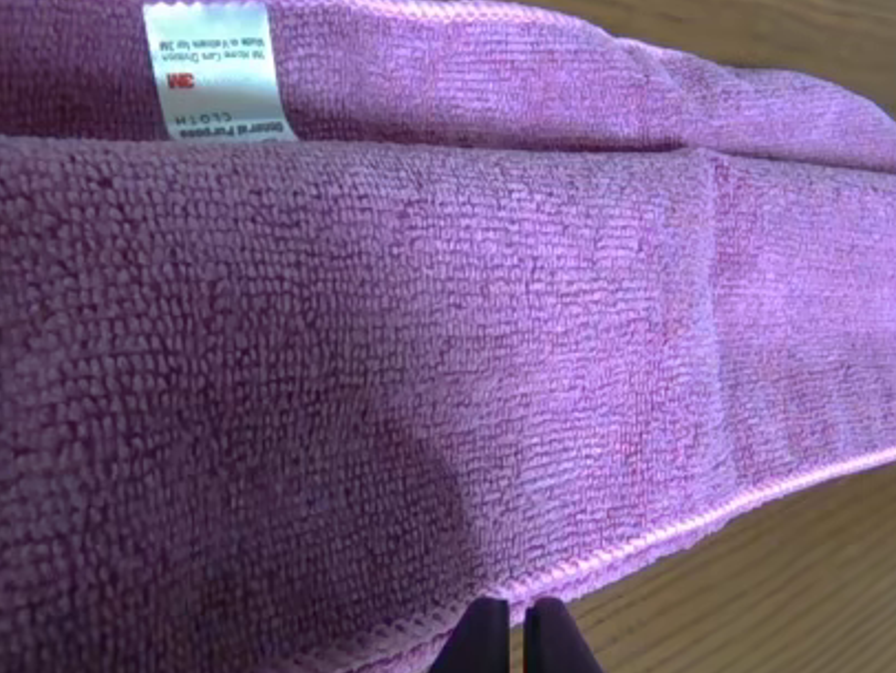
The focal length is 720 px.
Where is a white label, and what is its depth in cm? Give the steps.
Location: (208, 36)
Edges: (157, 83), (272, 63)
Size in pixels = sqrt((272 - 157)^2 + (83 - 63)^2) = 117 px
Physical size: about 1.9 cm
Distance = focal length * physical size / size in pixels = 720 * 1.9 / 117 = 11.7 cm
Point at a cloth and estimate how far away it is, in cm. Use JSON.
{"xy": [292, 391], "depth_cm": 9.1}
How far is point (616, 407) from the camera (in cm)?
13.1
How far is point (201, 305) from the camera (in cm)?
8.4
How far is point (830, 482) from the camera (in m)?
0.22
